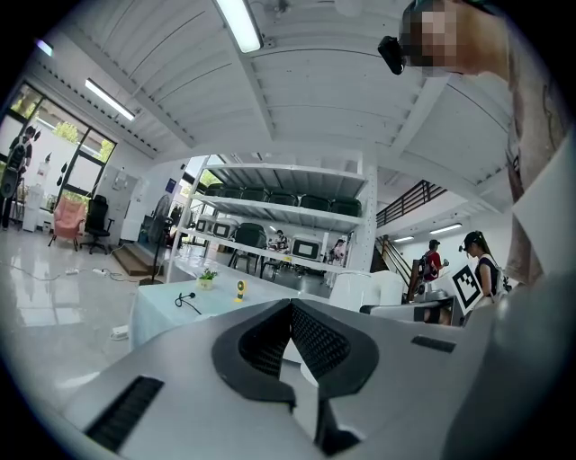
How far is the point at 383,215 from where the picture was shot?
536.9 cm

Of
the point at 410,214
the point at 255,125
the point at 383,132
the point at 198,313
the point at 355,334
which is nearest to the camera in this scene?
the point at 355,334

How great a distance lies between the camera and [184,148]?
2483 mm

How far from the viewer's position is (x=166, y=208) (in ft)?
11.915

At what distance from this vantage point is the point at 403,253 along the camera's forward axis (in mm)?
4722

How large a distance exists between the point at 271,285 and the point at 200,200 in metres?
1.346

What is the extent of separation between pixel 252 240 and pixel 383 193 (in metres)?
6.041

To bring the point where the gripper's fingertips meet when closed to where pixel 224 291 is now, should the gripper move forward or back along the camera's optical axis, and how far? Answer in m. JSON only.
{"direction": "forward", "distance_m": 0.842}

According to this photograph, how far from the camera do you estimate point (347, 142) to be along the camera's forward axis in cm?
176.1

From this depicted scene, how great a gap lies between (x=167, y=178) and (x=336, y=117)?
5.082m

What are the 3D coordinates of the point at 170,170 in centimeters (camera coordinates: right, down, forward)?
(-395.9, -203.9, 349.6)

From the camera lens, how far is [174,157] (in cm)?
264.1

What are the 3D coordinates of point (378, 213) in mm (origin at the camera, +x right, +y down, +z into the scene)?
(4310, -831, 5798)

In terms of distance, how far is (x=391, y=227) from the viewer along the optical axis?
4586 mm

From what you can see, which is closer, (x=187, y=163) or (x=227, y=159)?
(x=187, y=163)

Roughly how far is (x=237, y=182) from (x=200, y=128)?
1635 millimetres

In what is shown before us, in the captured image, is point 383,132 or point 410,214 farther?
point 410,214

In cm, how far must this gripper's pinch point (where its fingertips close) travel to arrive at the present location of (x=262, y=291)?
125.4

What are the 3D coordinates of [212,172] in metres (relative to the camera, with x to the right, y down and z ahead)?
(-1.042, -0.812, 1.651)

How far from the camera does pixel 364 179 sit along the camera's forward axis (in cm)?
112.3

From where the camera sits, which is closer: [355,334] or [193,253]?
[355,334]

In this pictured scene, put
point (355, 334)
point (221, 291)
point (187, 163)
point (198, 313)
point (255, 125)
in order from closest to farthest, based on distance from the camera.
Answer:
point (355, 334) → point (198, 313) → point (221, 291) → point (255, 125) → point (187, 163)

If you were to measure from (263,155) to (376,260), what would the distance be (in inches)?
242.08

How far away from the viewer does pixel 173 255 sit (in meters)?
1.343

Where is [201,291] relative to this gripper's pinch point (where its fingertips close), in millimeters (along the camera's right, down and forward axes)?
(-610, 369, 689)

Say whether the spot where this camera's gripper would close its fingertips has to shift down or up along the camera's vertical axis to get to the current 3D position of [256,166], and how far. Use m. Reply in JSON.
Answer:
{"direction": "up", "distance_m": 0.737}

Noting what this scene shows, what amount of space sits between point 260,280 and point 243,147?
2.240 metres
